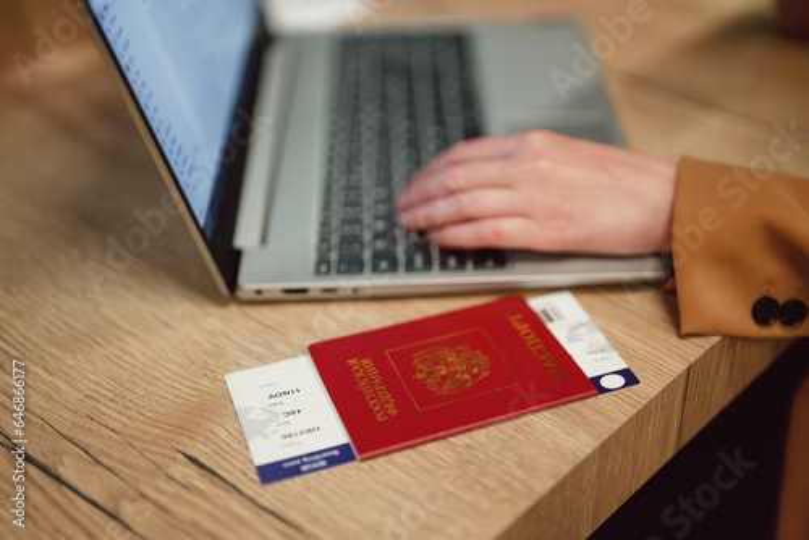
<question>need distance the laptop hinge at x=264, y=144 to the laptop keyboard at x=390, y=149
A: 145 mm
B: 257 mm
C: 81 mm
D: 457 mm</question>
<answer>C</answer>
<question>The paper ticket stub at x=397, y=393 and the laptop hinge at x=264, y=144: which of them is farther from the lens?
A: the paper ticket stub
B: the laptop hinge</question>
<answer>B</answer>
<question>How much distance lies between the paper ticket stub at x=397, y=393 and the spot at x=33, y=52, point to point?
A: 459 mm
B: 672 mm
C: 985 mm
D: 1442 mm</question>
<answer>A</answer>
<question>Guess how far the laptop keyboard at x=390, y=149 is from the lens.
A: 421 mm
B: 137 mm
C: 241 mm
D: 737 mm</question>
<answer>D</answer>
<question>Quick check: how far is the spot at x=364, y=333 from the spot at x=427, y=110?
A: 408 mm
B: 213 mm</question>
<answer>B</answer>
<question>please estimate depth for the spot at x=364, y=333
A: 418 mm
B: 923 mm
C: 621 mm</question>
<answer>C</answer>
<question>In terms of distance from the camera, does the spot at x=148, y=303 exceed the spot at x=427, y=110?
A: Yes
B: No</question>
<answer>B</answer>
